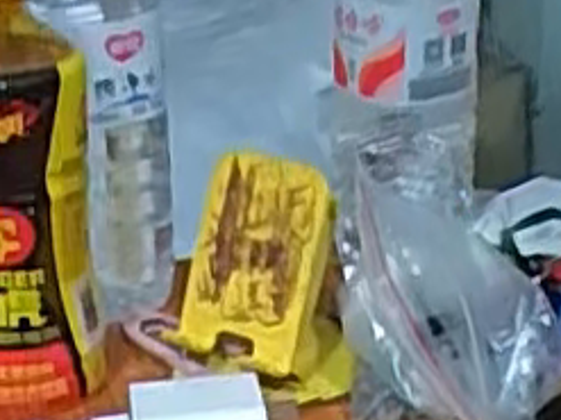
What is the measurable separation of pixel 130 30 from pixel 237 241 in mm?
103

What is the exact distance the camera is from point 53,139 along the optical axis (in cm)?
53.8

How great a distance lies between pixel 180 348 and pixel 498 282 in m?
0.14

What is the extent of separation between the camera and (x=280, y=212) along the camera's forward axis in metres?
0.58

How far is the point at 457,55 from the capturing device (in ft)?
2.06

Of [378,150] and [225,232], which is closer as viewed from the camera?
[225,232]

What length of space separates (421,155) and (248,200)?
11.1cm

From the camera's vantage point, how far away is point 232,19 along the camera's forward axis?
3.772 feet

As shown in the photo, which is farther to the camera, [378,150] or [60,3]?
[378,150]

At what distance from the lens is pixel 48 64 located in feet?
1.76

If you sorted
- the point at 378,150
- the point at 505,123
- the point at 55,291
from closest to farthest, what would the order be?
1. the point at 55,291
2. the point at 378,150
3. the point at 505,123

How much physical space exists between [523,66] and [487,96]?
6.0cm

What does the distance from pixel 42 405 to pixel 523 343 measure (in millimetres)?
204

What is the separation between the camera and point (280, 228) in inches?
22.94

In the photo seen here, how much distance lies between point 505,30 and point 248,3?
0.70 metres

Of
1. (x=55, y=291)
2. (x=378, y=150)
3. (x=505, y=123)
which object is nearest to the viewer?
(x=55, y=291)

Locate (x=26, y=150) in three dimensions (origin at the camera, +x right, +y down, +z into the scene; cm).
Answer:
(-9.9, -2.3, 53.8)

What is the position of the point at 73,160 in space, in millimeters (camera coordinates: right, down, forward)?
(-82, -20, 552)

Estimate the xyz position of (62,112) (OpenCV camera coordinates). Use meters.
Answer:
(-0.085, -0.038, 0.543)

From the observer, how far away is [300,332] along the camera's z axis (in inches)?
23.21

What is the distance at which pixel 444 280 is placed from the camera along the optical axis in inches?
23.28

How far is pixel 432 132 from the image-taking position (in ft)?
2.13
